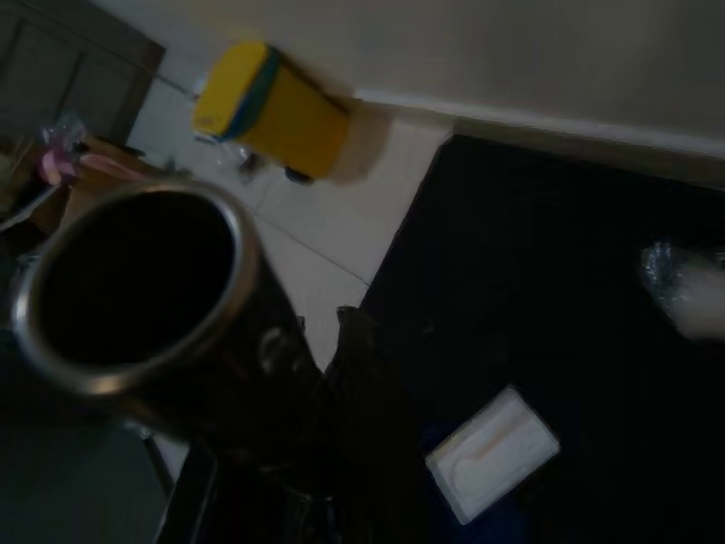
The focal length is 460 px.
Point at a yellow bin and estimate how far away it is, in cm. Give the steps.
Pixel: (255, 102)
Edge pixels: (257, 150), (293, 72)
Span in pixels = sqrt((293 - 257)**2 + (150 - 72)**2) = 86 px
Real span ~ 19.4 cm
Distance from the camera = focal length * real span / span in pixels = 460 * 19.4 / 86 = 103.8 cm
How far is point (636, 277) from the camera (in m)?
0.599
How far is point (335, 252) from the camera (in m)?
1.091
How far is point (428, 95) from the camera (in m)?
0.846
